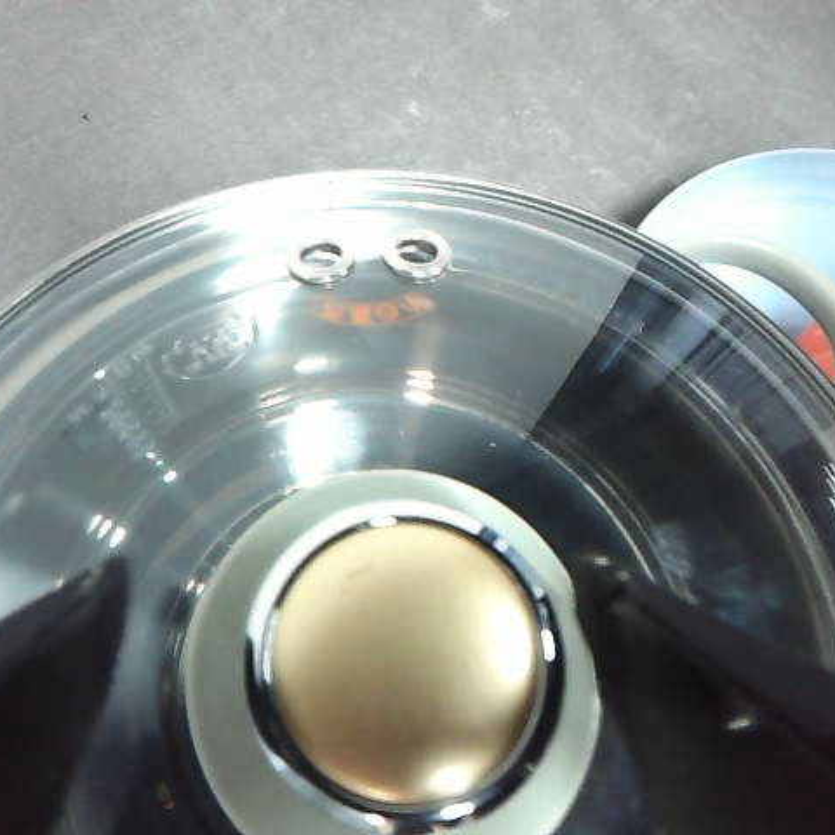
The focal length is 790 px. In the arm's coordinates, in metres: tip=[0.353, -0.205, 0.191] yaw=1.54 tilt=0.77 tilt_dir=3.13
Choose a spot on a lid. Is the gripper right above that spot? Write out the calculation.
Lid: pixel (298, 373)
Spot straight below the gripper: (355, 578)
Error right in the image ≈ -0.016 m
Error up in the image ≈ 0.069 m
Image right, in the arm's axes = (cos(yaw), sin(yaw)) = (cos(1.54), sin(1.54)) = (0.031, 1.000)
Image up, in the arm's axes = (-sin(yaw), cos(yaw)) = (-1.000, 0.031)
Move = error right × image right + error up × image up = -0.016 × (0.031, 1.000) + 0.069 × (-1.000, 0.031) = (-0.069, -0.014) m
Goal = tip + move = (0.353, -0.205) + (-0.069, -0.014) = (0.284, -0.219) m
Length of the move = √((-0.069)² + (-0.014)²) = 0.070 m
Lined up (within 0.02 m)? 0.070 ≥ 0.02, so no
